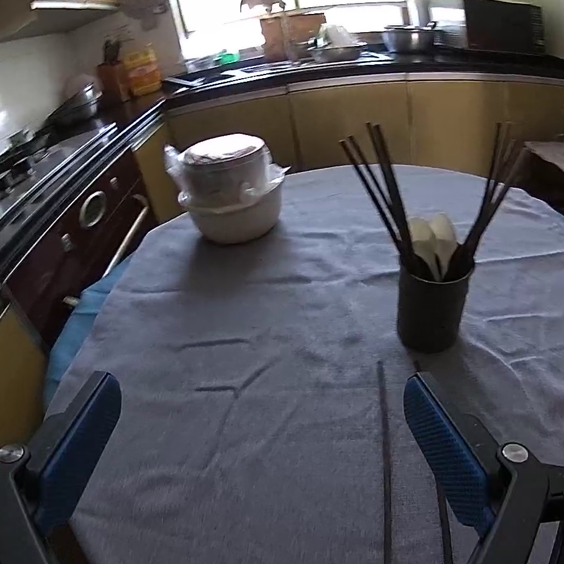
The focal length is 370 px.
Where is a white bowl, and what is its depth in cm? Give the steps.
Pixel: (241, 222)
Endpoints: (199, 229), (281, 205)
Apparent size = sqrt((281 - 199)^2 + (229 - 205)^2) = 85 px
Actual size ≈ 14.4 cm
Depth = focal length * actual size / apparent size = 370 * 14.4 / 85 = 62.7 cm
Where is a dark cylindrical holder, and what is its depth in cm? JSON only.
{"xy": [429, 307], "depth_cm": 33.9}
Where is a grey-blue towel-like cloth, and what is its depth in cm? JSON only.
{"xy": [228, 515], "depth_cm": 27.9}
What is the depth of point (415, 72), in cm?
108.0
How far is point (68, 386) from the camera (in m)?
0.425
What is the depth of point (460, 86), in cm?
108.6
